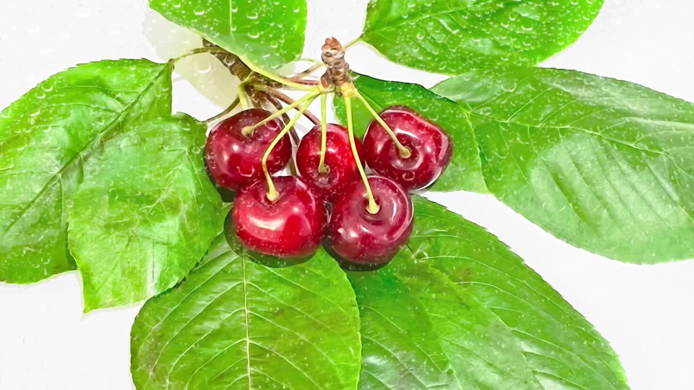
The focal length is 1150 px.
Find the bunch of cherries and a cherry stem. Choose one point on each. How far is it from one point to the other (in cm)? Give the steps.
Bunch of cherries: at (325, 181), depth ≈ 31.4 cm
Cherry stem: at (354, 153), depth ≈ 30.4 cm
Gap in the image plane ≈ 1.1 cm
Depth gap = 31.4 − 30.4 = 1.0 cm
Straight-line distance = √(gap in the image plane² + depth gap²) = √(1.1² + 1.0²) = 1.5 cm
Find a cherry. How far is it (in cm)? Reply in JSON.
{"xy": [278, 219], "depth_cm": 29.8}
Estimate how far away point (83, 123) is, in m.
0.325
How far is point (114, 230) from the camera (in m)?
0.301
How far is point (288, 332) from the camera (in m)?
0.310
